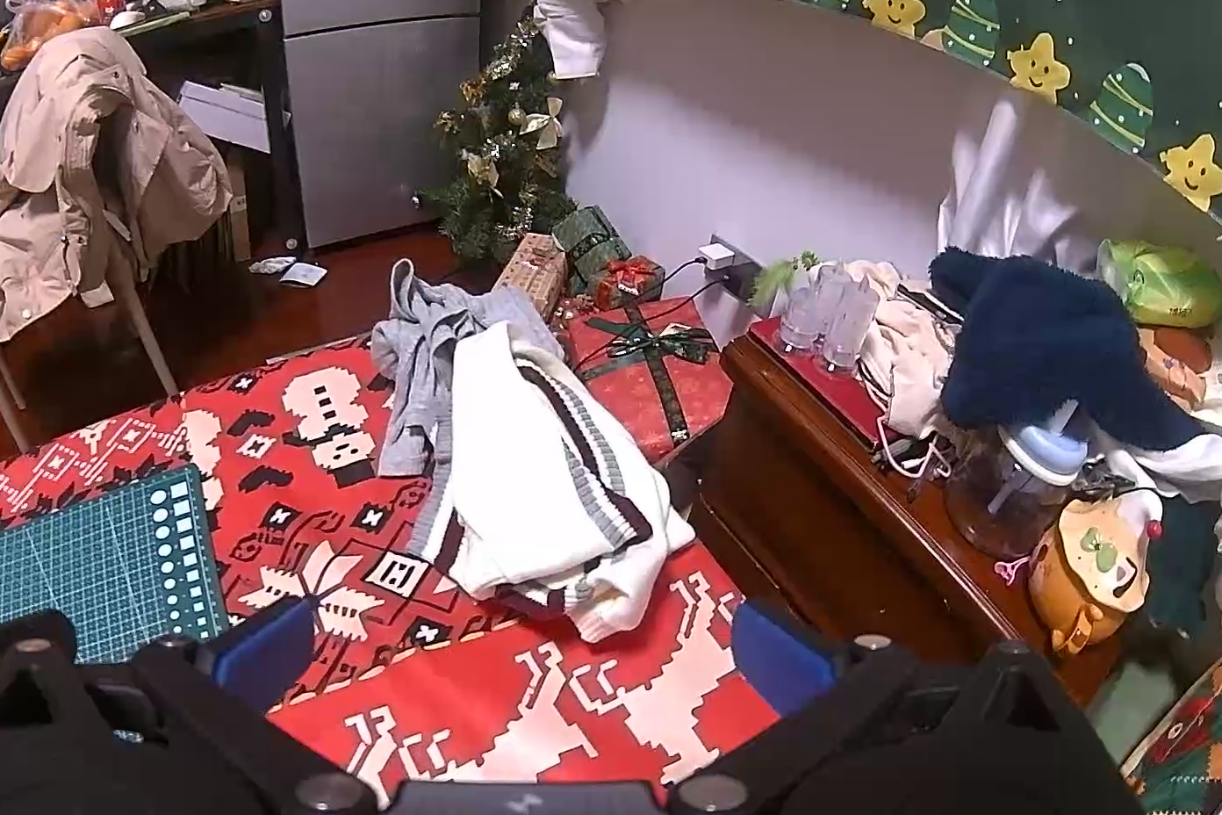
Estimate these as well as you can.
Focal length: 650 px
Query: Does a 300 millimetres opening suffice to grasp the white sweater at (549,518) across its width?
Result: yes
Query: Of the white sweater at (549,518) and the beige coat, which lies nearer to the camera?
Result: the white sweater
